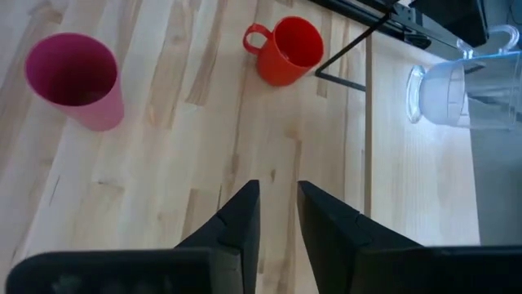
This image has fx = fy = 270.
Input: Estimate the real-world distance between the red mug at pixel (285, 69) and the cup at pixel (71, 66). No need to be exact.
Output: 28 centimetres
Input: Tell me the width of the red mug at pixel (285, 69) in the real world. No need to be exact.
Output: 11 centimetres
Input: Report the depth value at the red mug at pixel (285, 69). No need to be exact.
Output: 41 centimetres
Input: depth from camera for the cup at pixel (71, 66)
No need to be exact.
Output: 30 centimetres
